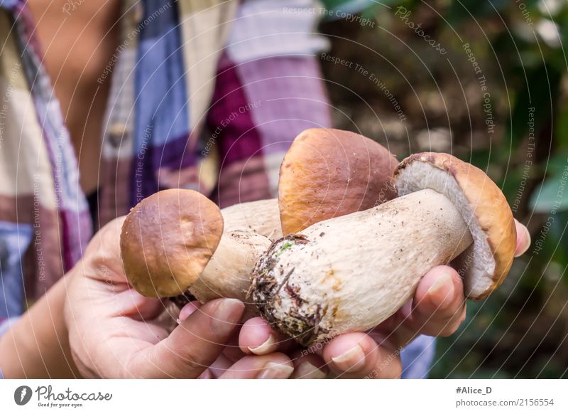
How long is the porcini mushroom at (388, 251) in reality? Answer in millimetres. 129 mm
open gripper how much for the brown mushroom cap at (472, 210)? Answer in millimetres. 71 mm
What's the depth to the brown mushroom cap at (472, 210)? Answer in millimetres. 366 mm
